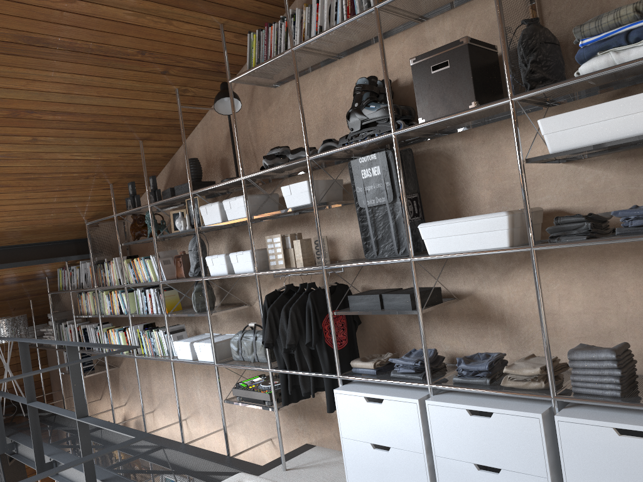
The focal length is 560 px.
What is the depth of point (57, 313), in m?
5.881
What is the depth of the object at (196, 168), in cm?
394.8
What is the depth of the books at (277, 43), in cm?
317.4
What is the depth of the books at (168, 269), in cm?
421.0
